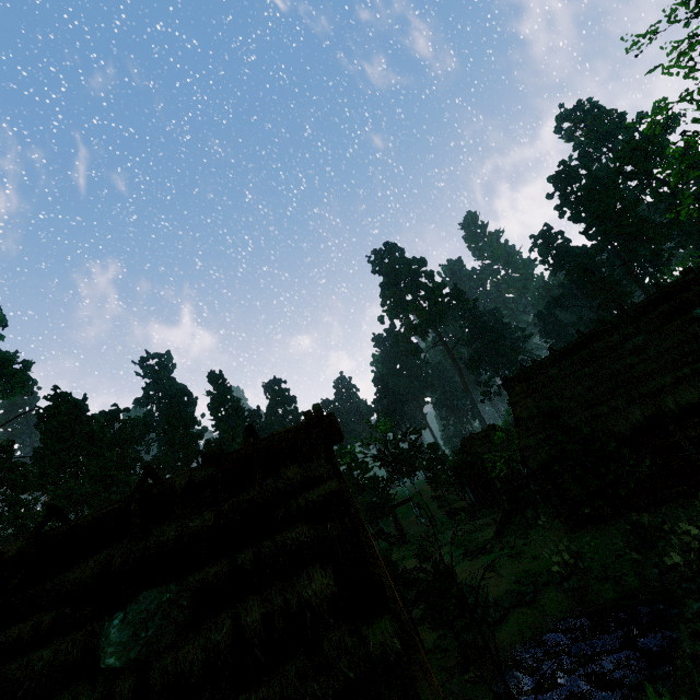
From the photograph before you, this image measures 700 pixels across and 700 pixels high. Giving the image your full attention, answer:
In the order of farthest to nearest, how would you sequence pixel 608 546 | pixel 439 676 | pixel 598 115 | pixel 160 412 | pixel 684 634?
1. pixel 598 115
2. pixel 160 412
3. pixel 608 546
4. pixel 439 676
5. pixel 684 634

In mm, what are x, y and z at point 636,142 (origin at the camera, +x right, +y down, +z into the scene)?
(47295, -34273, 57875)

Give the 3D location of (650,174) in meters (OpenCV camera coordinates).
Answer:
(54.44, -31.83, 63.47)

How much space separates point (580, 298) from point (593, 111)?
3931 centimetres

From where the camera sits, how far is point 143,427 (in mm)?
61031

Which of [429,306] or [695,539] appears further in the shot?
[429,306]

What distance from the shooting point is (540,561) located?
16016 mm

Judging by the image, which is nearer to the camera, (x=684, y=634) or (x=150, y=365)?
(x=684, y=634)

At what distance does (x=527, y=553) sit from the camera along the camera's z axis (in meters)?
17.0

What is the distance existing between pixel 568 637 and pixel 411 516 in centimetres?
4150

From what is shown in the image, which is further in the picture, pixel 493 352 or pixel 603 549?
pixel 493 352

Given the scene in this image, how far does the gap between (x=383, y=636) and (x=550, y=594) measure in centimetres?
1485

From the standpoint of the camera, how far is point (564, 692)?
31.6 ft

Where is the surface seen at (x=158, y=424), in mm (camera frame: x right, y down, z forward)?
(-34260, 13372, 62469)

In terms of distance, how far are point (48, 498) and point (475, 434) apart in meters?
49.0

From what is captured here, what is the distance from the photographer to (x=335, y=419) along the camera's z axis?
23.1 feet

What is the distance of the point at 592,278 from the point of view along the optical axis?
65750mm

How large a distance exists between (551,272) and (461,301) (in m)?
21.0

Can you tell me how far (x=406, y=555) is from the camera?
90.7ft

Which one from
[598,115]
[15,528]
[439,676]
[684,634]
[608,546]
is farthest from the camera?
[598,115]

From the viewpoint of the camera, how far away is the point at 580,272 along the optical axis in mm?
66062

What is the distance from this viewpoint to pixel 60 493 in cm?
3678

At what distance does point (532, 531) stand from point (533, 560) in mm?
3042
